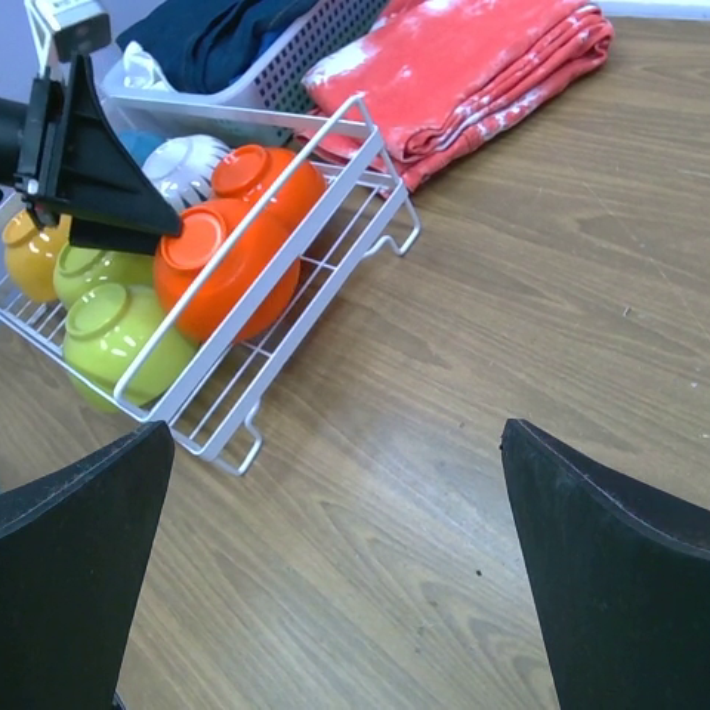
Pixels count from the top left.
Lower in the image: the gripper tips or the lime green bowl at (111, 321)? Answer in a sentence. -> In the image, the gripper tips appear lower than the lime green bowl at (111, 321).
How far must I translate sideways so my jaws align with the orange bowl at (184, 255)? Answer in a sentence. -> Seen from the wrist camera, the orange bowl at (184, 255) is offset from the fingertips by 10.7 cm to the left.
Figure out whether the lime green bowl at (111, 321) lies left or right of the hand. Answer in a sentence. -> In this image, the lime green bowl at (111, 321) sits on the gripper's left.
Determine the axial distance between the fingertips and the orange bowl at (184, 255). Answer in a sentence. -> Moving straight along its axis, the tool tip reaches the level of the orange bowl at (184, 255) after 22.0 cm.
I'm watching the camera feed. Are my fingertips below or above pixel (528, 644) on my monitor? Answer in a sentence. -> In the picture, the fingertips are above pixel (528, 644).
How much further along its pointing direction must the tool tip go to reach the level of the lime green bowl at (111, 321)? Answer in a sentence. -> Only counting the approach direction, the lime green bowl at (111, 321) is forward of the fingertip plane by 21.3 cm.
